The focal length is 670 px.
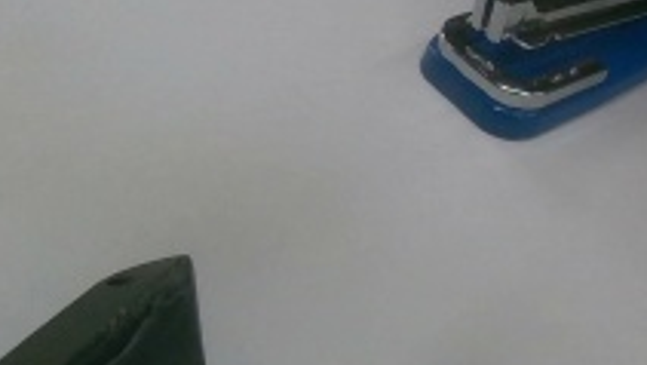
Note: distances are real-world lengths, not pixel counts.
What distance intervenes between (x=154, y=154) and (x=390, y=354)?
3.95 inches

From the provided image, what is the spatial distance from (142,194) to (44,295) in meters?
0.04

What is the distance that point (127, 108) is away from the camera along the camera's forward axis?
9.27 inches

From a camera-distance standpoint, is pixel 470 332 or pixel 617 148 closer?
pixel 470 332

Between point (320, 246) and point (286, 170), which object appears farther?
point (286, 170)

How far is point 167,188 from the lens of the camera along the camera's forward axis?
21.1cm

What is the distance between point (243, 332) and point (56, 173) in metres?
0.08

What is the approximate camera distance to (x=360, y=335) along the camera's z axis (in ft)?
0.57

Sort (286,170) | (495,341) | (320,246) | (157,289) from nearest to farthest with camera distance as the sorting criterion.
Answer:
1. (157,289)
2. (495,341)
3. (320,246)
4. (286,170)

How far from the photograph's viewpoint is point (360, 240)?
19.7cm

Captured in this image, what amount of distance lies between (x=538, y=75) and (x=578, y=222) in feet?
0.19

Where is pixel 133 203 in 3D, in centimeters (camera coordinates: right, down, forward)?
(-5.4, 0.7, 20.6)

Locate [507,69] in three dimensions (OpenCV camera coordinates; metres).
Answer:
(0.065, -0.040, 0.233)

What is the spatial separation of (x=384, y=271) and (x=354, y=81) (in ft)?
0.29

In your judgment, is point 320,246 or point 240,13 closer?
point 320,246

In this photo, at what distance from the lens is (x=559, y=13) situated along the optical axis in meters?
0.23

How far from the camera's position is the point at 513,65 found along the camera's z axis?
234mm

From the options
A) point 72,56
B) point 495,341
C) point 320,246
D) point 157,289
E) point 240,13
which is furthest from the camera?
point 240,13

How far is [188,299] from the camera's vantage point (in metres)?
0.09

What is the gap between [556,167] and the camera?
8.76 inches

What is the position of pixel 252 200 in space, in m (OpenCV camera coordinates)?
(-0.020, 0.006, 0.207)

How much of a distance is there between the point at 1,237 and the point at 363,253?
0.10 m

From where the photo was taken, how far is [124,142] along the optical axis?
22.4 centimetres
